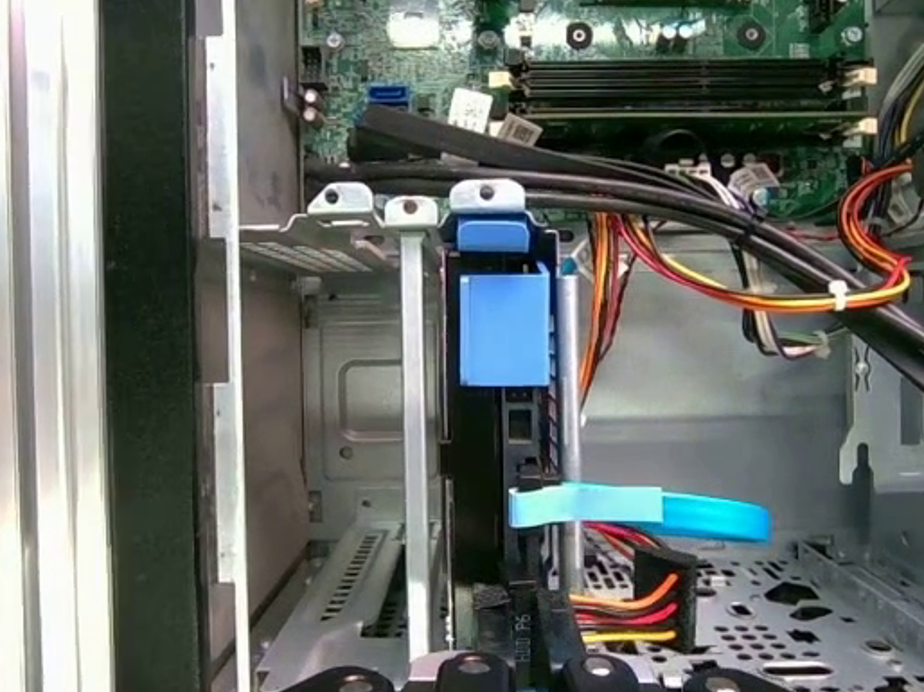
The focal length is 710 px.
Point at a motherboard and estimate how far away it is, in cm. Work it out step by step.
Pixel: (673, 31)
Edges: (302, 57), (865, 57)
Apparent span = 865 - 302 = 563 px
Real span: about 24.4 cm
Depth = focal length * real span / apparent span = 710 * 24.4 / 563 = 30.8 cm
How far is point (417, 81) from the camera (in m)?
0.307
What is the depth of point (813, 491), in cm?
32.6
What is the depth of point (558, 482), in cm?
16.7
